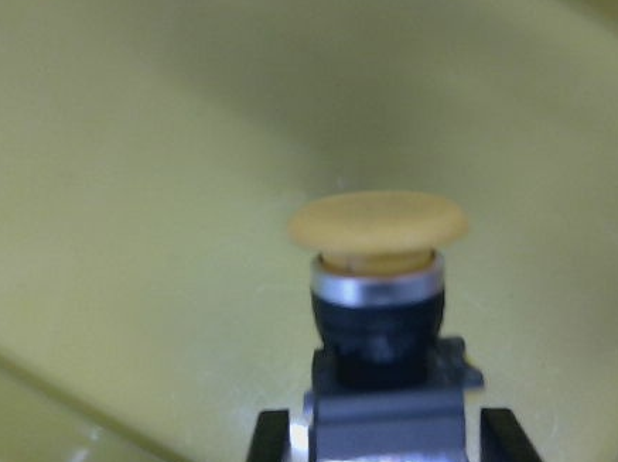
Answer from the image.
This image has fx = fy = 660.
straight-line distance the point at (251, 38) to the point at (157, 96) (cm): 3.6
closer to camera (the point at (251, 38) vs the point at (316, 396)): point at (316, 396)
far object the point at (423, 295) vs the point at (157, 96): point at (157, 96)
distant one of the point at (111, 318), the point at (614, 57): point at (111, 318)
spatial distance the point at (111, 318) to the point at (614, 57) (cm): 18.6
camera range to the point at (133, 99) (cm): 21.4
